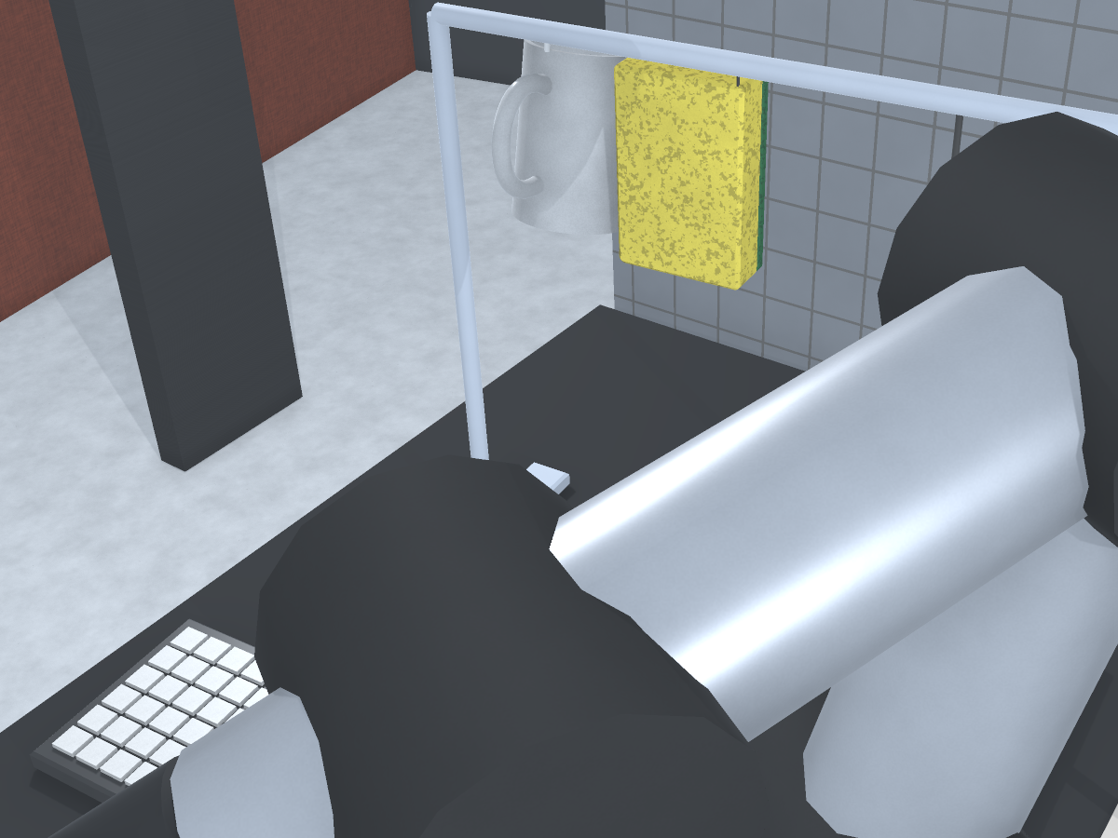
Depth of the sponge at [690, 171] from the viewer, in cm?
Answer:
74.4 centimetres
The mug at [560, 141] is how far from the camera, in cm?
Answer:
77.1 centimetres
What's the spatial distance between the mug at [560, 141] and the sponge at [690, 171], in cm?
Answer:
7.5 centimetres
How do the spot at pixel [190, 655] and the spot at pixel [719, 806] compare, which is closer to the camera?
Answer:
the spot at pixel [719, 806]
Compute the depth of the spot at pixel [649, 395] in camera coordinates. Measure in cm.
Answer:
112.7 centimetres
